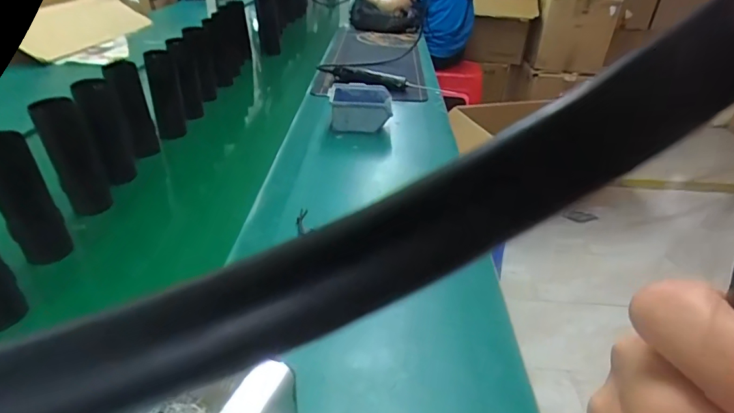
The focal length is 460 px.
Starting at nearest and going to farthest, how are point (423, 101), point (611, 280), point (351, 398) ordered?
1. point (351, 398)
2. point (423, 101)
3. point (611, 280)

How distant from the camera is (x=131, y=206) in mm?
851

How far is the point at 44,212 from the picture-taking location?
594 mm

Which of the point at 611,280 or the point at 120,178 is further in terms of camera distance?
the point at 611,280

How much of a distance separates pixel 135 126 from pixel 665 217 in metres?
2.147

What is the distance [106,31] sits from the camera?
1.877 metres

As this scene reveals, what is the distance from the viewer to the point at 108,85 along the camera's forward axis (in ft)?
2.550

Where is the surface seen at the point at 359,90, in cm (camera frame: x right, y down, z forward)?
(-1.8, -27.7, 108.9)

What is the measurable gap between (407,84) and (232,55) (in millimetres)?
534

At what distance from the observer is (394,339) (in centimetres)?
49.4

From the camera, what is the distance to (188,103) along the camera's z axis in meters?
1.031

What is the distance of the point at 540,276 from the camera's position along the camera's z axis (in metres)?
1.818

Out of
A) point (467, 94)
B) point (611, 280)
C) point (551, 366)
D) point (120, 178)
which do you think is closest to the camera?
point (120, 178)

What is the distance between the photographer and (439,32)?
2.511 meters

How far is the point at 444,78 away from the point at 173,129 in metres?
1.819

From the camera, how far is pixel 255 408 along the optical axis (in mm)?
257

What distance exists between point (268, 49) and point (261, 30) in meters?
0.076

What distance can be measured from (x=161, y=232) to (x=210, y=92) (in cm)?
41.2

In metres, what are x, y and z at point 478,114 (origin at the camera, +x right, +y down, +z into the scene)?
(0.600, -0.495, 2.455)

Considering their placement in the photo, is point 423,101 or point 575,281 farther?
point 575,281

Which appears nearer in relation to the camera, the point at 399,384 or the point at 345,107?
the point at 399,384

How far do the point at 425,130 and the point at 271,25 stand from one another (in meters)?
0.845

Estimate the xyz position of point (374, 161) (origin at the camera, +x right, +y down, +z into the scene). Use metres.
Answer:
(0.015, -0.090, 0.912)
